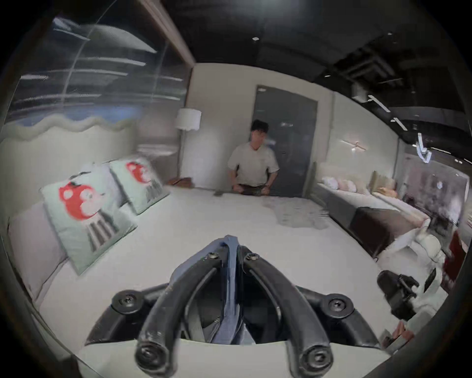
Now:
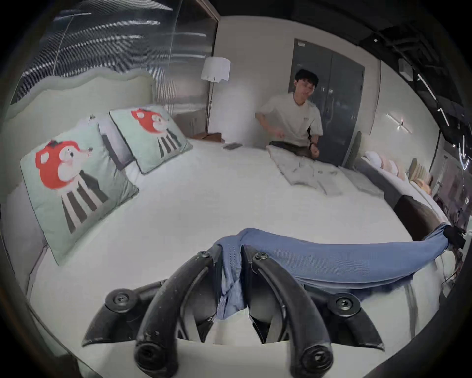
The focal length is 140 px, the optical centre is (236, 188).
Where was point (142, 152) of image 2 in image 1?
[134, 197]
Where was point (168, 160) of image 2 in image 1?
[153, 204]
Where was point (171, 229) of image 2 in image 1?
[166, 249]
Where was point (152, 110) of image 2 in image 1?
[140, 162]
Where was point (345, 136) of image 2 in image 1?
[303, 167]
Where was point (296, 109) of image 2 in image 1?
[253, 154]
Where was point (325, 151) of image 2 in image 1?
[283, 185]
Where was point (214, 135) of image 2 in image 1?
[186, 180]
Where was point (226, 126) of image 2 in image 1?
[196, 171]
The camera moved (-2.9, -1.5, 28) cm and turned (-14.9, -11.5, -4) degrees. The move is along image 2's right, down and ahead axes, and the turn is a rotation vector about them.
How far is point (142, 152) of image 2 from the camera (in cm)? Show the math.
In image 1: (134, 197)
Lens distortion: too large to triangulate
Depth by eye ≈ 54.9 cm
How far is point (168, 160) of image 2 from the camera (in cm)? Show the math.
In image 1: (153, 204)
Lens distortion: too large to triangulate
Depth by eye ≈ 69.2 cm
